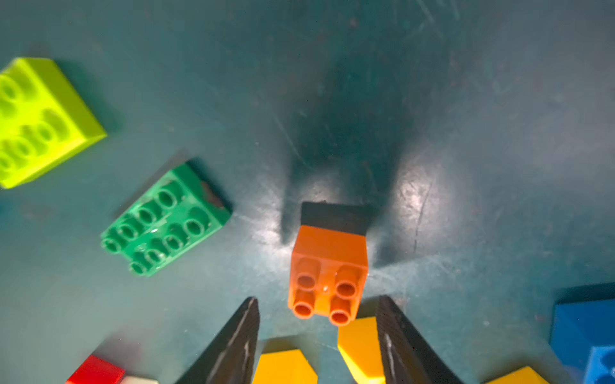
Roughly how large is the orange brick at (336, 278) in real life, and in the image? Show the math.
Actual span ~ 3.1 cm
Edge pixels: (290, 270), (364, 283)
Apparent span = sqrt((364 - 290)**2 + (283 - 270)**2) = 75 px
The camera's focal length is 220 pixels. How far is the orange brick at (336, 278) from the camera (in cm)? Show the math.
Depth = focal length * actual span / apparent span = 220 * 3.1 / 75 = 9.1 cm
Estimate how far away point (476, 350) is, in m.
0.125
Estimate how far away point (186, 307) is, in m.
0.147
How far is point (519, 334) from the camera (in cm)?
11.6
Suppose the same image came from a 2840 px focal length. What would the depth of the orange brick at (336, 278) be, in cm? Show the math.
Depth = focal length * actual span / apparent span = 2840 * 3.1 / 75 = 117.4 cm
